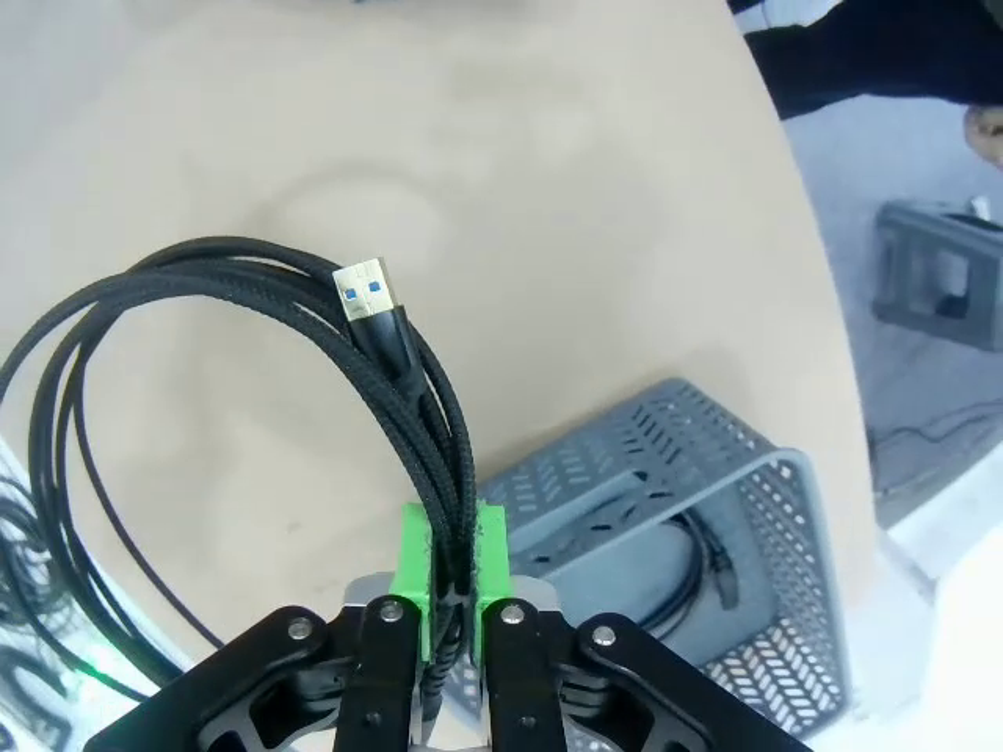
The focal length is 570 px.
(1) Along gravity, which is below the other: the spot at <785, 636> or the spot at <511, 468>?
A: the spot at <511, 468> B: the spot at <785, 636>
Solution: A
